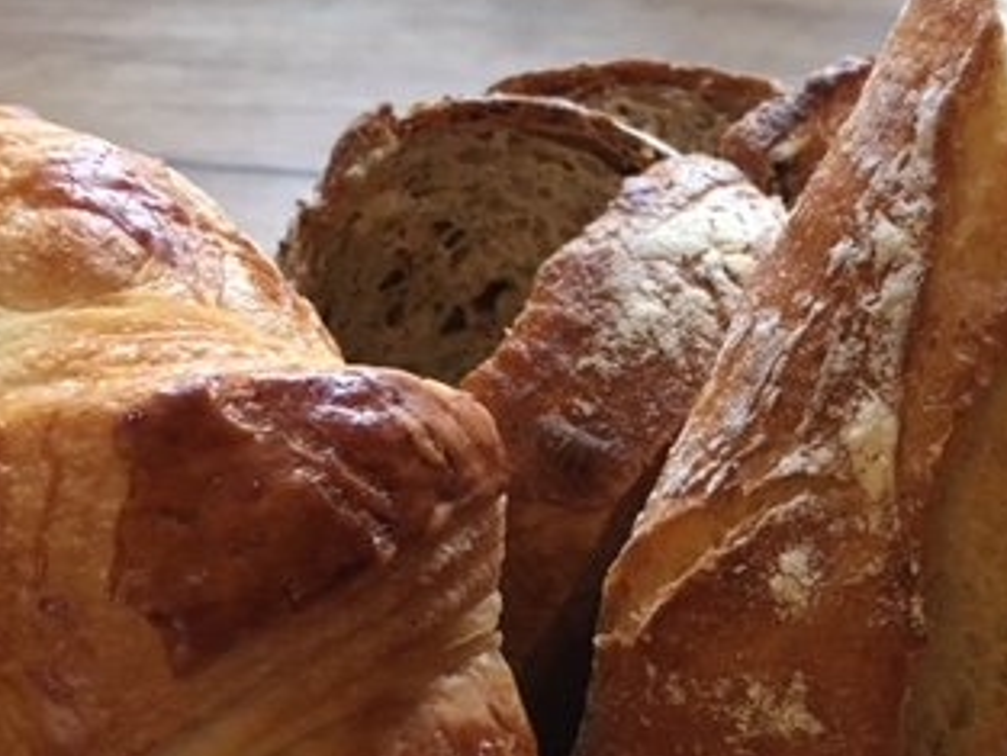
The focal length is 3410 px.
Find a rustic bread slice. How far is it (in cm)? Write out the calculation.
Location: (452, 220)
Edges: (316, 307), (612, 120)
Apparent span = sqrt((612 - 316)^2 + (307 - 120)^2) = 350 px
Real span: about 5.6 cm
Distance from the camera = focal length * real span / apparent span = 3410 * 5.6 / 350 = 54.6 cm
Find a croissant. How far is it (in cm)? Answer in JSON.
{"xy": [197, 599], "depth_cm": 41.5}
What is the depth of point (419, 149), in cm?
54.1
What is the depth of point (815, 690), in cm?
44.7
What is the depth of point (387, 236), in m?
0.549
